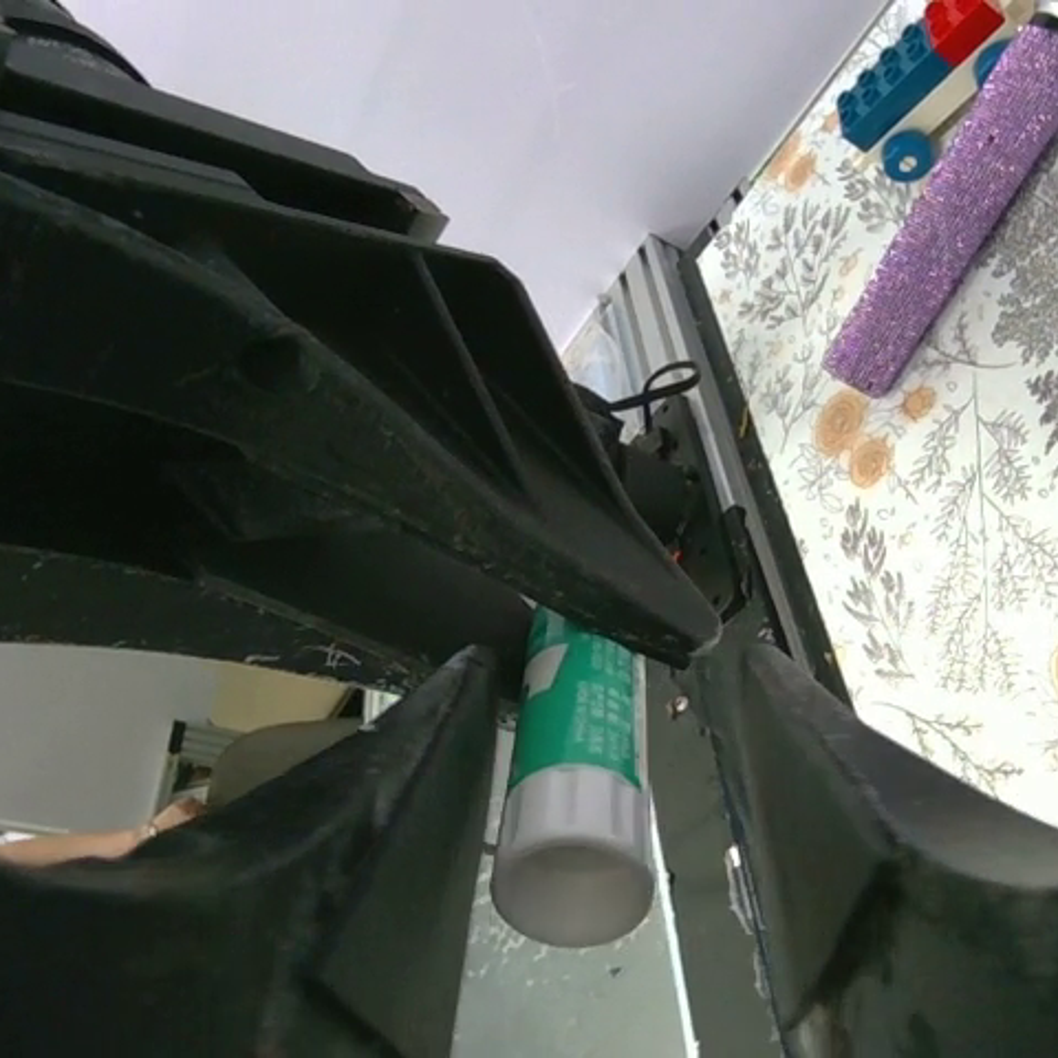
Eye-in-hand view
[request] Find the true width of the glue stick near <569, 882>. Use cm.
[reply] 1.8 centimeters.
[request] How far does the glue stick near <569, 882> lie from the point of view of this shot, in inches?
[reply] 4.5 inches.
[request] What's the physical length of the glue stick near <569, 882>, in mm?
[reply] 44 millimeters.
